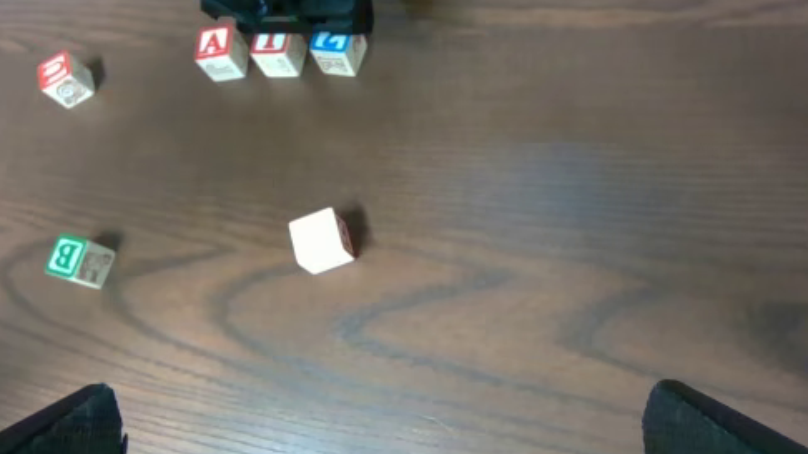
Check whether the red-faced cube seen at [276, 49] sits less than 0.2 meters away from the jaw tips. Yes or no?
no
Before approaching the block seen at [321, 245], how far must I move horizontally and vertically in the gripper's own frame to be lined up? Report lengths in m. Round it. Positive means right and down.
[-0.03, 0.08]
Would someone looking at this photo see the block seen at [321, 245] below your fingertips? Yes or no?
no
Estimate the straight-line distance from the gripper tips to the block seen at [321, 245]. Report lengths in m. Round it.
0.25
